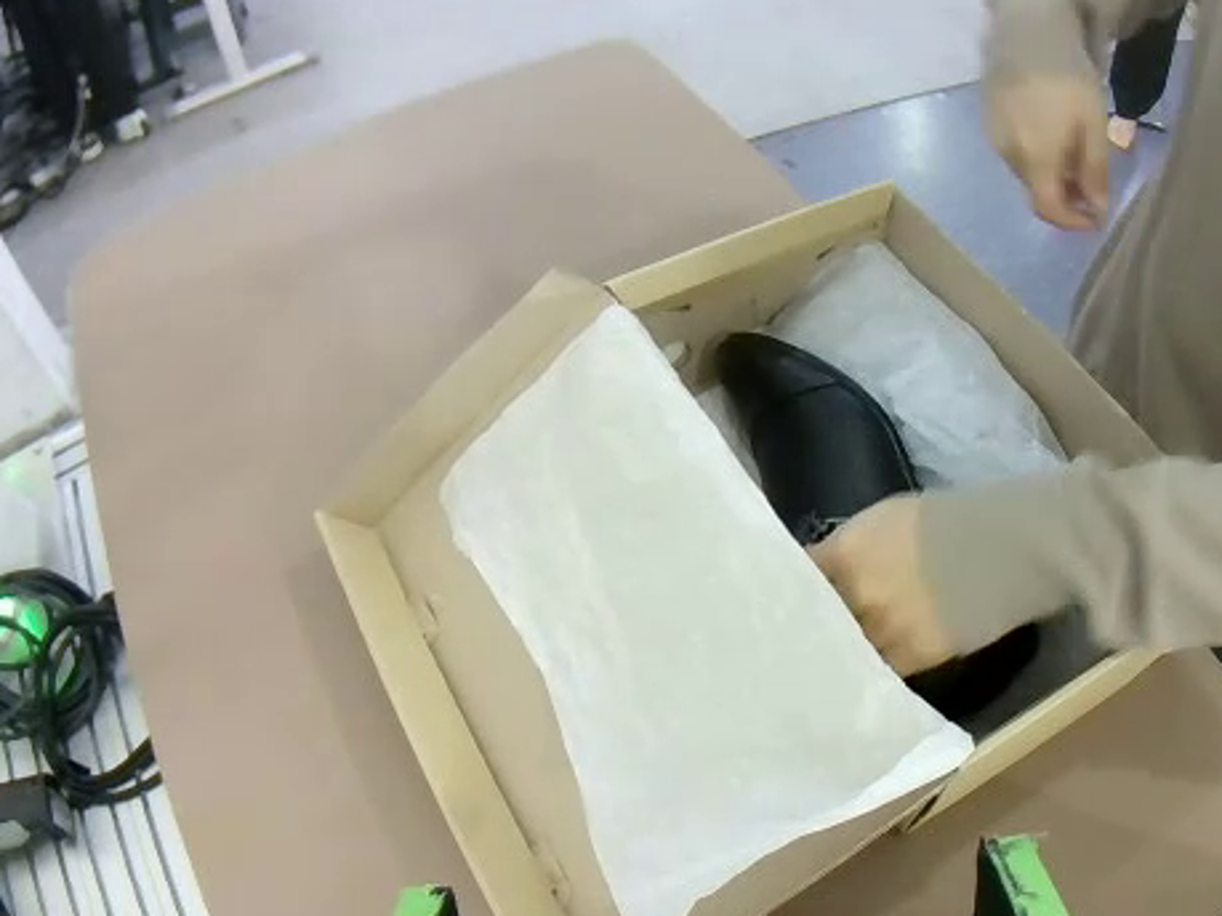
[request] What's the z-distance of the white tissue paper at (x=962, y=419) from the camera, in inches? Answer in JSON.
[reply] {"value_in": 20.2}
